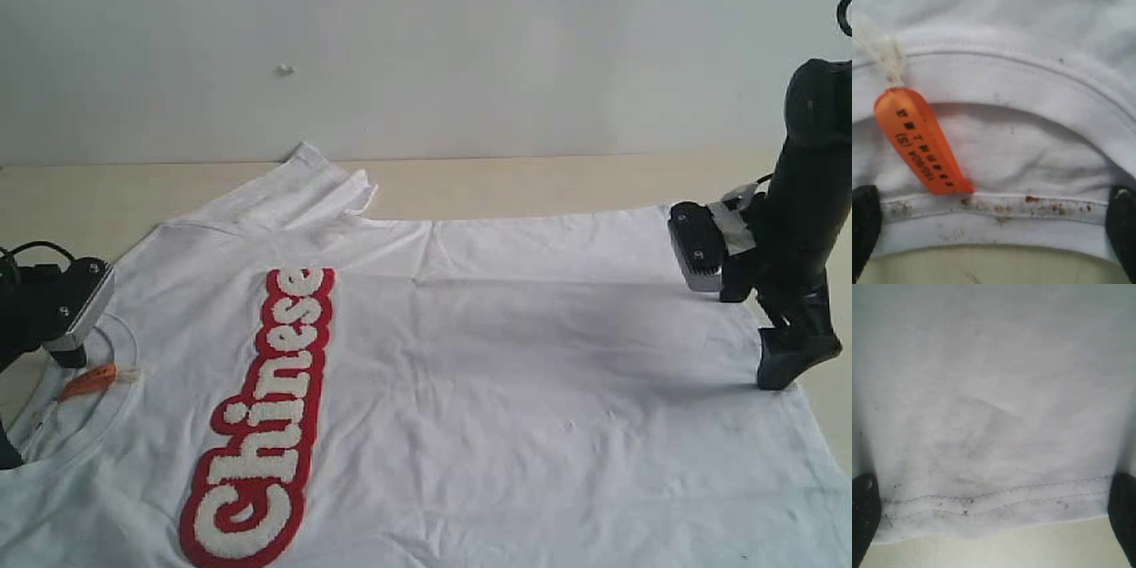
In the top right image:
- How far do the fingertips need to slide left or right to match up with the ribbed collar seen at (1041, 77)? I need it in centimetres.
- right: 1.6 centimetres
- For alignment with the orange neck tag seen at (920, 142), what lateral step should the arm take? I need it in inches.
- left: 1.0 inches
